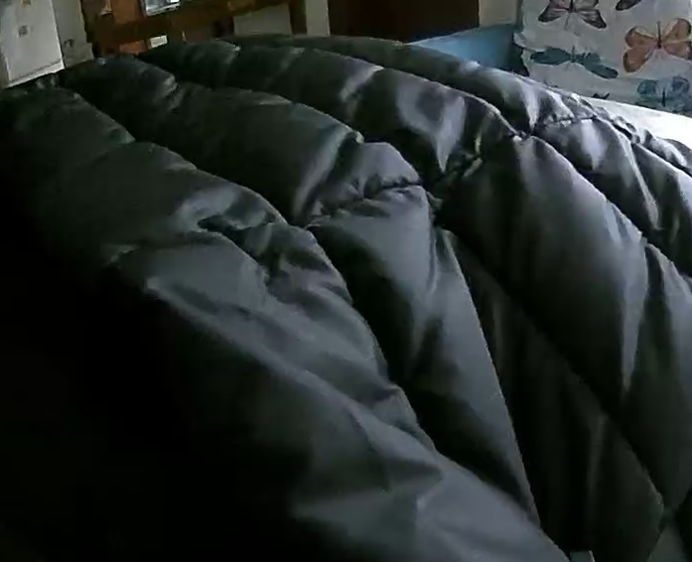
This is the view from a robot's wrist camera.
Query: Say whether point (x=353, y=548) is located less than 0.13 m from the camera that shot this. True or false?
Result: True.
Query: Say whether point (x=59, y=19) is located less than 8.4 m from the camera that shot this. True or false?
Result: True.
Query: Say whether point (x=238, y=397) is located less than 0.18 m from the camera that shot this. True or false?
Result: True.
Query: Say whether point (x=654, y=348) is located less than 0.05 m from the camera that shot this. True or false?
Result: False.
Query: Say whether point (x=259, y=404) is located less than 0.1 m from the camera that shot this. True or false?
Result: True.
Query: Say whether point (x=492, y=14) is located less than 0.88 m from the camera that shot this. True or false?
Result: False.
